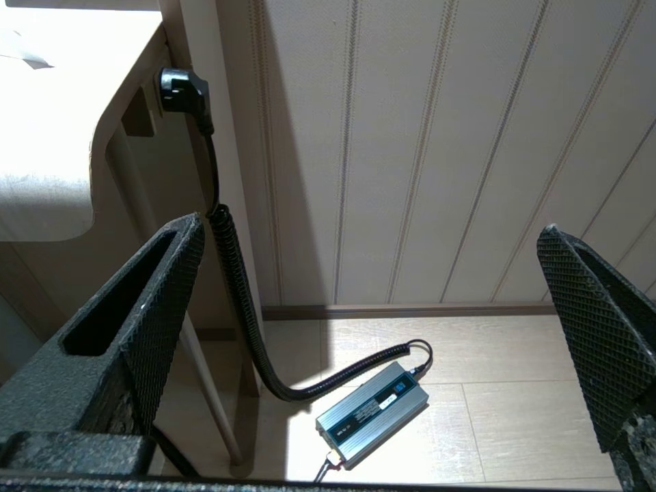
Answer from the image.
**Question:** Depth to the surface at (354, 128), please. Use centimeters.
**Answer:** 71.7 centimeters

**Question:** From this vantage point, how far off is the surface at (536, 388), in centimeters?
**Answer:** 100.0 centimeters

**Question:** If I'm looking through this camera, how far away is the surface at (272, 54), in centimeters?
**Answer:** 61.5 centimeters

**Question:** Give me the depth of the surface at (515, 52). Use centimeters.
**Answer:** 62.1 centimeters

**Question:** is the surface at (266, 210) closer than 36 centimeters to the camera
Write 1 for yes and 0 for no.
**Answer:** 0

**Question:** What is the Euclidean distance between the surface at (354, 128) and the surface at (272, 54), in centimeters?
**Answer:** 17.4 centimeters

